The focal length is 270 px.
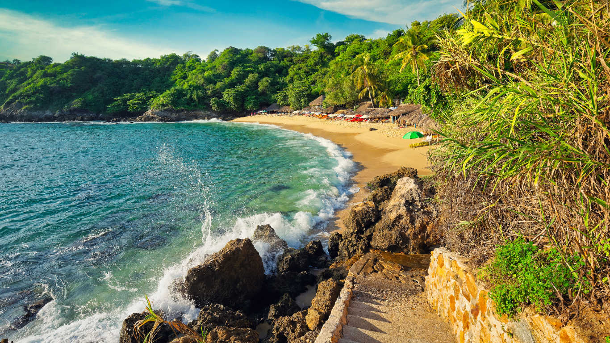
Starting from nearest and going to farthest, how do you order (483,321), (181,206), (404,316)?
(483,321) → (404,316) → (181,206)

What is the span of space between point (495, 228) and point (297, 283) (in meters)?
4.84

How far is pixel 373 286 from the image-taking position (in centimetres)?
560

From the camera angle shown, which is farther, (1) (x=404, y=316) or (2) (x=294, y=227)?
(2) (x=294, y=227)

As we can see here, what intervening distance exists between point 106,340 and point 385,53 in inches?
2241

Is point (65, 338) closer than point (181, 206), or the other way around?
point (65, 338)

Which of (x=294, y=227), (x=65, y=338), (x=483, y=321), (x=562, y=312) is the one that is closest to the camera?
(x=562, y=312)

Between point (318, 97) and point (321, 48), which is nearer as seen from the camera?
point (318, 97)

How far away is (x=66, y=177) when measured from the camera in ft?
63.1

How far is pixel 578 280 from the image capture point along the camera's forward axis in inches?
99.9

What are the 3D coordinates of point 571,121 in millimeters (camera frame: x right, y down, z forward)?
(2649, -500, 2719)

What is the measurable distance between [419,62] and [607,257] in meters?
27.1

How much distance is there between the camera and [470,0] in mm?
4418

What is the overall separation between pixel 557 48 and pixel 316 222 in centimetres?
899

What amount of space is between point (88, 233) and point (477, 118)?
13.7 metres

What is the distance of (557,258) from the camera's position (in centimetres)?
285

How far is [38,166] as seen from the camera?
891 inches

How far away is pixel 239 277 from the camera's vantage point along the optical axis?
6.75 metres

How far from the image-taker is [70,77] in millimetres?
71688

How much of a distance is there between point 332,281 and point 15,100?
98745 millimetres

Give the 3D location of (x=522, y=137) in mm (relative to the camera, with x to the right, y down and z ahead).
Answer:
(2440, -383, 3064)

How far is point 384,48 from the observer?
5225 centimetres

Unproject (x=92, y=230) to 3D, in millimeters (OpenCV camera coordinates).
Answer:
(-8781, 2442, 11281)
